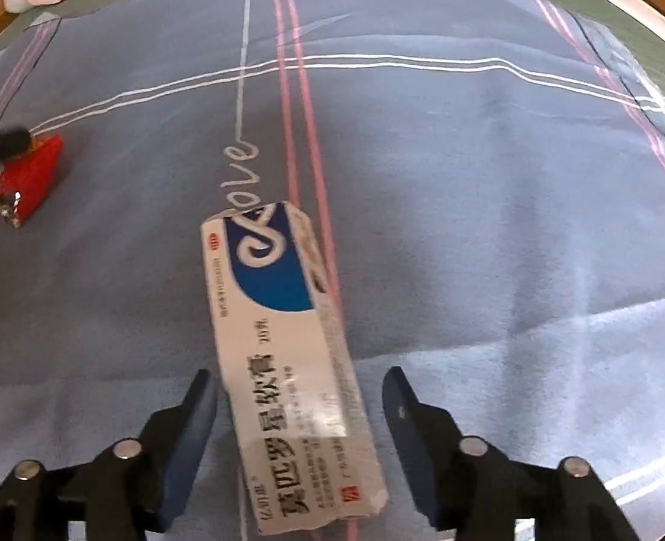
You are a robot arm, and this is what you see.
What's the 3D distance the spot at pixel <0, 382> to the spot at pixel <574, 336>? Round it. 31 cm
Distance between the spot at pixel <373, 270> and the spot at pixel <94, 435> please
Round it. 15 cm
What is the distance between the spot at pixel <49, 427> and the spot at pixel <135, 62>, measured point to point? Round it. 30 cm
Would the spot at pixel <373, 270> be more than 40 cm from the camera in this shot? no
How far into the scene is the spot at pixel <574, 336>, counting from the camera? Round it. 15 cm
